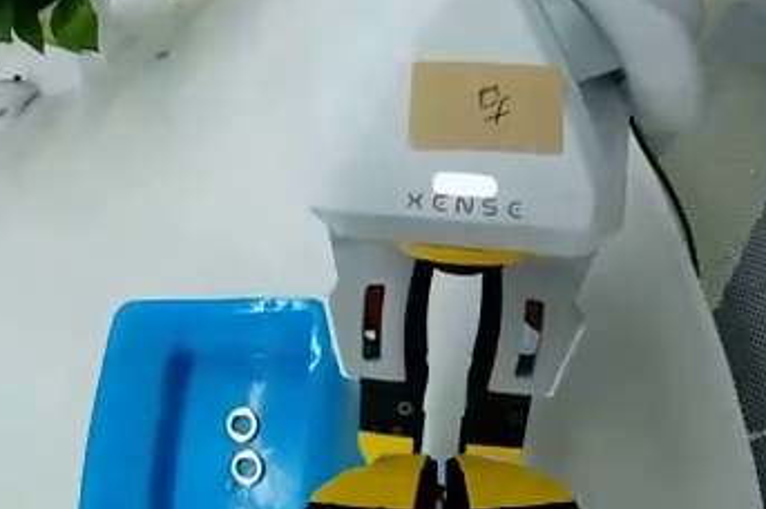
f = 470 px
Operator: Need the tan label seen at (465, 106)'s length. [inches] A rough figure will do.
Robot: 1 inch
